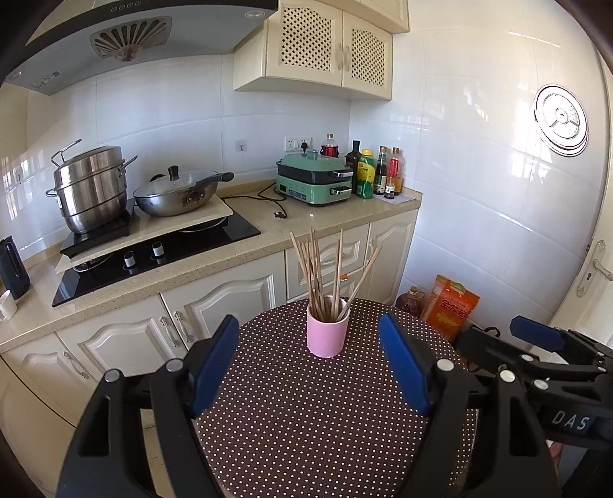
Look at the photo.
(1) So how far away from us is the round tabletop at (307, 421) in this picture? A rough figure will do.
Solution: Approximately 34 cm
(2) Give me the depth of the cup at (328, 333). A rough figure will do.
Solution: Approximately 42 cm
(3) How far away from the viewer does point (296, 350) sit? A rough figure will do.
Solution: Approximately 48 cm
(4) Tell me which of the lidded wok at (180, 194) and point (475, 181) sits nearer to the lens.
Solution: The lidded wok at (180, 194)
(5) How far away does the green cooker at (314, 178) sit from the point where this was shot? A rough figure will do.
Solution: Approximately 89 cm
